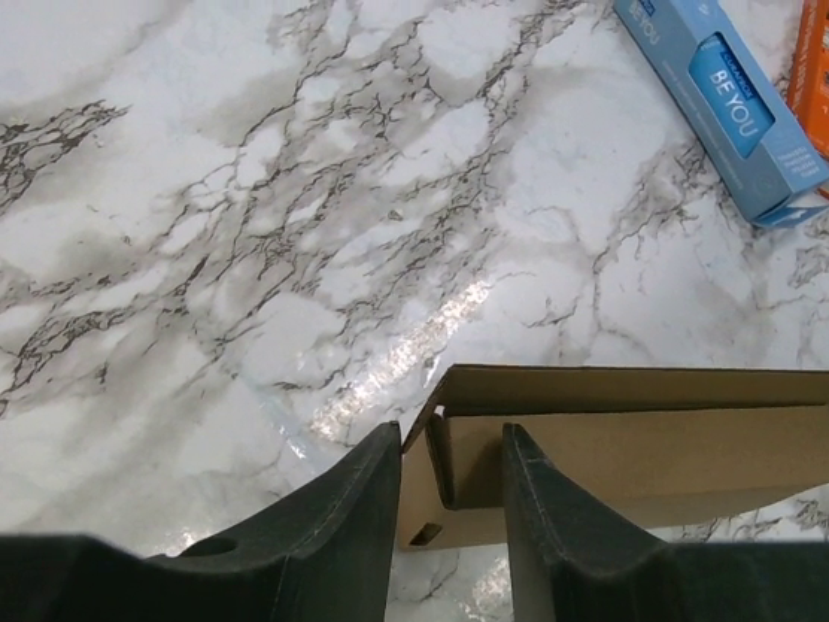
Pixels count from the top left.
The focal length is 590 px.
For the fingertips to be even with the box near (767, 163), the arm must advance 200 mm.
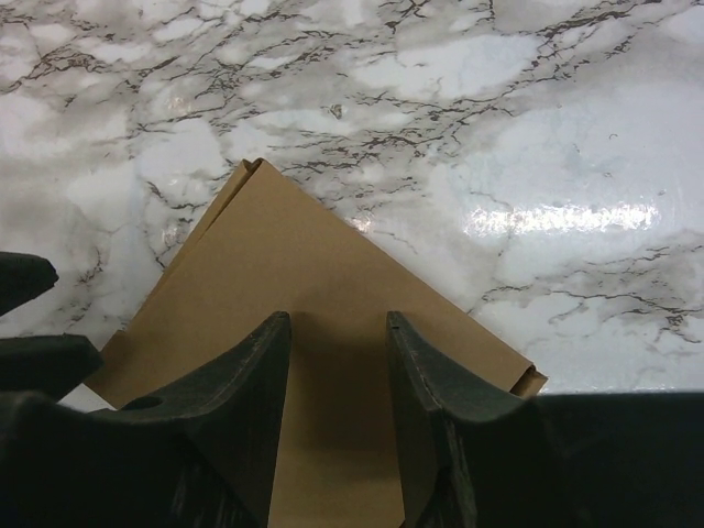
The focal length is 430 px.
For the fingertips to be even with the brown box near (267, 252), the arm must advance 23 mm.
